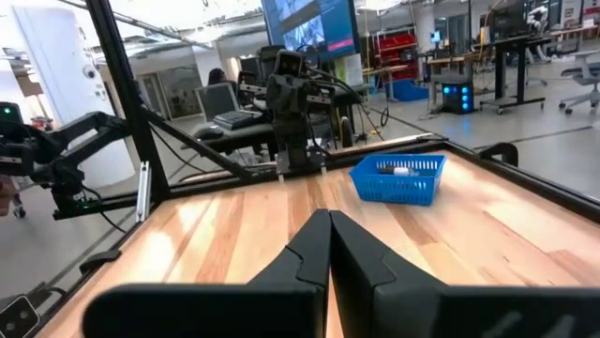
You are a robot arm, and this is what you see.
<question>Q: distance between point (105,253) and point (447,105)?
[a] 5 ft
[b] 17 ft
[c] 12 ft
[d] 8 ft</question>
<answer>[b] 17 ft</answer>
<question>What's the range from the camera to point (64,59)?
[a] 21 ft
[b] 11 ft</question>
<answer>[b] 11 ft</answer>
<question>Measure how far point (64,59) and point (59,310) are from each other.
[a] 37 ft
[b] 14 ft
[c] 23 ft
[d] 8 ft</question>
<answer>[b] 14 ft</answer>
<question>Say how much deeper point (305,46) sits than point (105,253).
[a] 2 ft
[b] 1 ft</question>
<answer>[a] 2 ft</answer>
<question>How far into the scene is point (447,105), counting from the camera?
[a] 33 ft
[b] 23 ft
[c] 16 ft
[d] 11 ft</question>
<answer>[c] 16 ft</answer>
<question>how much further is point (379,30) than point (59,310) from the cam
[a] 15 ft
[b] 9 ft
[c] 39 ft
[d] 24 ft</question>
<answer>[a] 15 ft</answer>
